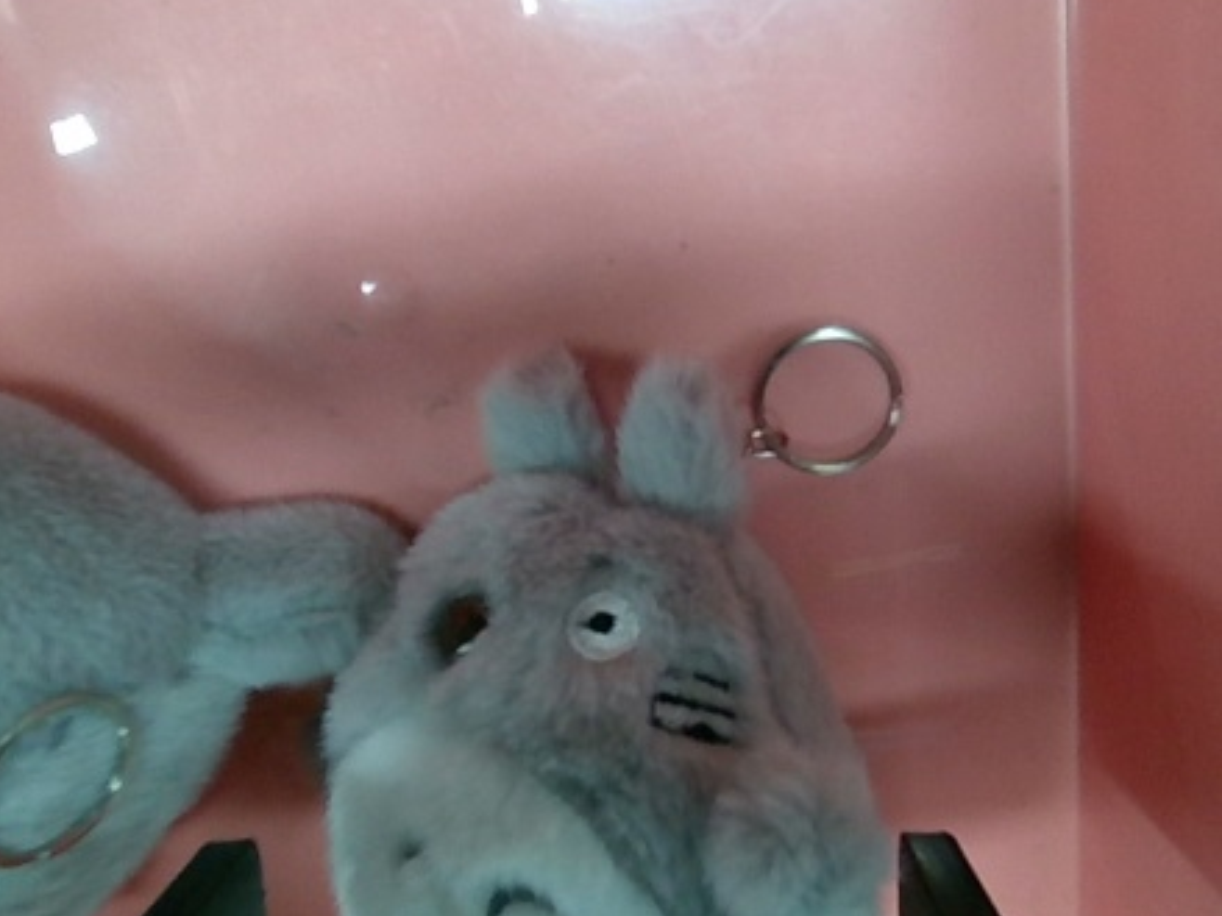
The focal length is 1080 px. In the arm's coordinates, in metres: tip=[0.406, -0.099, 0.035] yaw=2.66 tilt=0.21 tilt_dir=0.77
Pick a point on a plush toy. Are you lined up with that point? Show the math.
Plush toy: pixel (611, 847)
Going straight down, the gripper lands at: (581, 855)
Error right in the picture ≈ 0.007 m
Error up in the picture ≈ 0.022 m
Picture right, in the arm's axes = (cos(yaw), sin(yaw)) = (cos(2.66), sin(2.66)) = (-0.886, 0.463)
Picture up, in the arm's axes = (-sin(yaw), cos(yaw)) = (-0.463, -0.886)
Move = error right · picture right + error up · picture up = 0.007 · (-0.886, 0.463) + 0.022 · (-0.463, -0.886) = (-0.016, -0.016) m
Target = tip + move = (0.406, -0.099) + (-0.016, -0.016) = (0.390, -0.115) m
Distance to move = √((-0.016)² + (-0.016)²) = 0.023 m
Lined up (within 0.02 m)? 0.023 ≥ 0.02, so no
